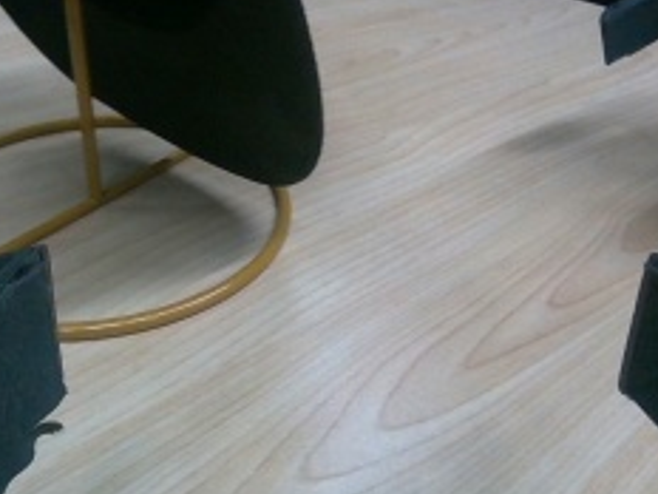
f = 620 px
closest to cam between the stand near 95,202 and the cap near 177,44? the cap
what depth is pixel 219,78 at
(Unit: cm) 18.5 cm
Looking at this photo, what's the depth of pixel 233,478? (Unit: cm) 15.6 cm
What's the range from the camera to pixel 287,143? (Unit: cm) 19.7 cm
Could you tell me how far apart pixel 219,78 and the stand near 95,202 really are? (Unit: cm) 9.4 cm
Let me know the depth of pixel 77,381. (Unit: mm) 176 mm
